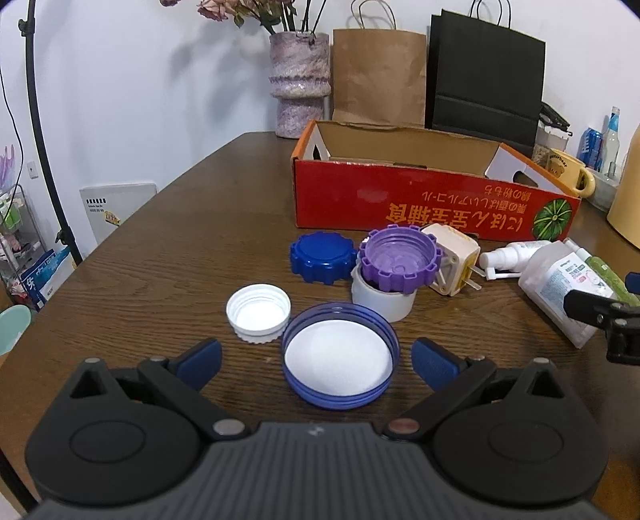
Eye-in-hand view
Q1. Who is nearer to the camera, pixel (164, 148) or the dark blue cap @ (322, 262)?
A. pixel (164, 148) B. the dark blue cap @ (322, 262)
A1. B. the dark blue cap @ (322, 262)

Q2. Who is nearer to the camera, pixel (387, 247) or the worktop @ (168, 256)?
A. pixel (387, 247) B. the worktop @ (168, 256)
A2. A. pixel (387, 247)

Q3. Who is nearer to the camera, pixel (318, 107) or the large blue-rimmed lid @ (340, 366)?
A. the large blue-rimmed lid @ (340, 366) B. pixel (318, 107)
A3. A. the large blue-rimmed lid @ (340, 366)

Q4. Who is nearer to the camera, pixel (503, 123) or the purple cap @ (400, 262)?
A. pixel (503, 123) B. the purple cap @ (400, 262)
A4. B. the purple cap @ (400, 262)

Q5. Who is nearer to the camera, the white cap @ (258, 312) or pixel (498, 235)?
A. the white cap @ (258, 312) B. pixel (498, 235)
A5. A. the white cap @ (258, 312)

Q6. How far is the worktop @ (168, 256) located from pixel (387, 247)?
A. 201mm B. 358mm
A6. A. 201mm

